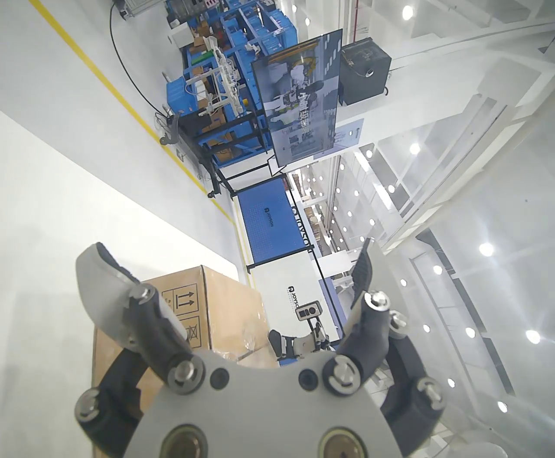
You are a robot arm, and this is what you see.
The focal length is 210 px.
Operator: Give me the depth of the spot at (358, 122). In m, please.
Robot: The spot at (358, 122) sits about 3.298 m away.
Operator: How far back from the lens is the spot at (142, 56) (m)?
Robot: Approximately 2.121 m.
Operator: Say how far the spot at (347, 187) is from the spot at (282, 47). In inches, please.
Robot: The distance is about 152.8 in.
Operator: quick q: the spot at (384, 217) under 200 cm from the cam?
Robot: Nope.
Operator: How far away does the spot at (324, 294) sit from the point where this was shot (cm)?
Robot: That's 305.1 cm.
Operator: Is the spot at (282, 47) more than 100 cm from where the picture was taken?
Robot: Yep.
